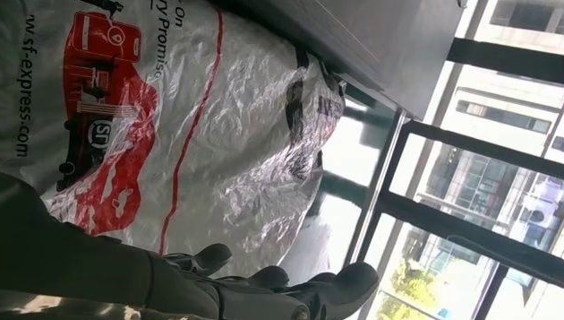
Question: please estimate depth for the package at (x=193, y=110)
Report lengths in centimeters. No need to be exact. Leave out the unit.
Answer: 28

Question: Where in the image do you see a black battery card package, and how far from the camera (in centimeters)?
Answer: No black battery card package visible.

